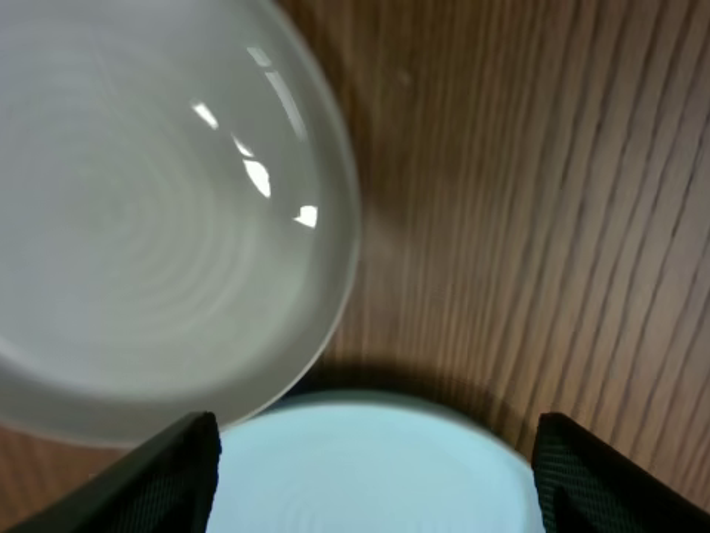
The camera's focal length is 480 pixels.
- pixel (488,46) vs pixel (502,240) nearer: pixel (488,46)
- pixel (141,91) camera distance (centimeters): 15.2
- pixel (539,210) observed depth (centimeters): 16.2
